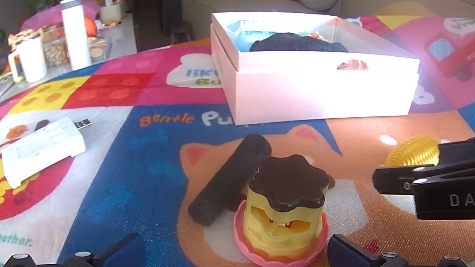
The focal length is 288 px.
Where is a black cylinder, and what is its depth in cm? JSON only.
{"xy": [230, 179], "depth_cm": 17.9}
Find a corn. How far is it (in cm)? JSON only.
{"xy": [412, 149], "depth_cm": 16.9}
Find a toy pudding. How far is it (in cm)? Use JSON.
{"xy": [286, 210], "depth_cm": 12.1}
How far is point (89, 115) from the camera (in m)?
0.27
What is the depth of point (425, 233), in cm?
16.1
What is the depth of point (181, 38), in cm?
183.9
